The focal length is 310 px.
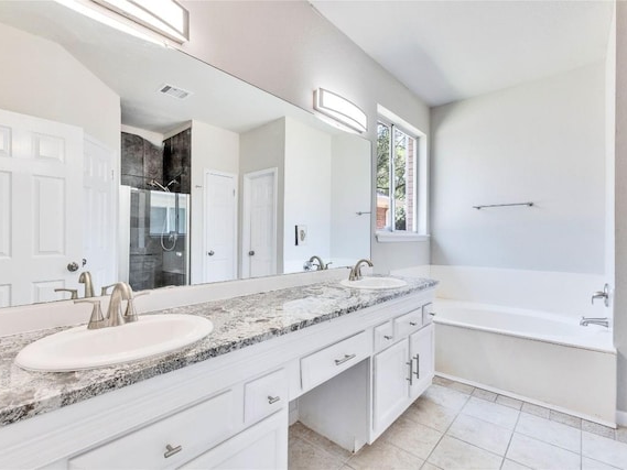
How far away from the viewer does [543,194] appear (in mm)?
2855

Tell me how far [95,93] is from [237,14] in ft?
2.78

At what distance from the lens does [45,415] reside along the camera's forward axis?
57 cm

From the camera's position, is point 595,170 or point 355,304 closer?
point 355,304

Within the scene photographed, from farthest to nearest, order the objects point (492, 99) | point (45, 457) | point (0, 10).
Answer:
point (492, 99) > point (0, 10) > point (45, 457)

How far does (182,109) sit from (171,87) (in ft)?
0.30

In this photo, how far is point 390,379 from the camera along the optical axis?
1640 mm

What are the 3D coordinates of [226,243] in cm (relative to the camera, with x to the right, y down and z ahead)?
(-43, 4, 152)

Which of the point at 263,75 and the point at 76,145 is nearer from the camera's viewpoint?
the point at 76,145

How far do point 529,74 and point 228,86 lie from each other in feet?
8.89

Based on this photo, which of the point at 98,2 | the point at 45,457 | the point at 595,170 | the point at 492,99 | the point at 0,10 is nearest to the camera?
the point at 45,457

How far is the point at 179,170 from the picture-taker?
4.38 feet

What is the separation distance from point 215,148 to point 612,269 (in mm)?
2530

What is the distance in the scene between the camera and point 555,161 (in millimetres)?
2795

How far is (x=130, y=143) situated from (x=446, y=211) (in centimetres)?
307

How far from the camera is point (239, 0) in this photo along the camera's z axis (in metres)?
1.56

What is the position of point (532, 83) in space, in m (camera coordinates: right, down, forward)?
(1.97, -1.37, 2.90)

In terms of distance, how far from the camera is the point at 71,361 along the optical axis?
0.68 meters

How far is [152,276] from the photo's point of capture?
1.23m

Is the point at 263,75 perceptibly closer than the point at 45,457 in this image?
No

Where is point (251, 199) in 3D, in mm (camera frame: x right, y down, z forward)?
(-326, -184, 1628)

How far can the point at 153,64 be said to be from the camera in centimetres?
124

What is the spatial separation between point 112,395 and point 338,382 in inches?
47.8
